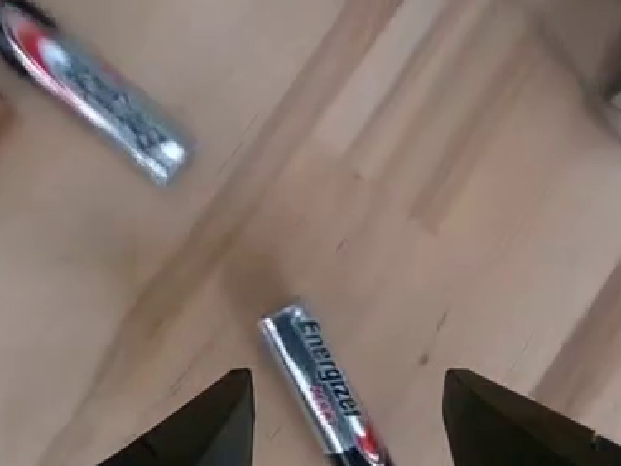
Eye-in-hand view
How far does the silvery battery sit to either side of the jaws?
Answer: left: 0.5 cm
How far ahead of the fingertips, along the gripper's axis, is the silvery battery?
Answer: 1.8 cm
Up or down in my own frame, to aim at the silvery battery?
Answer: down
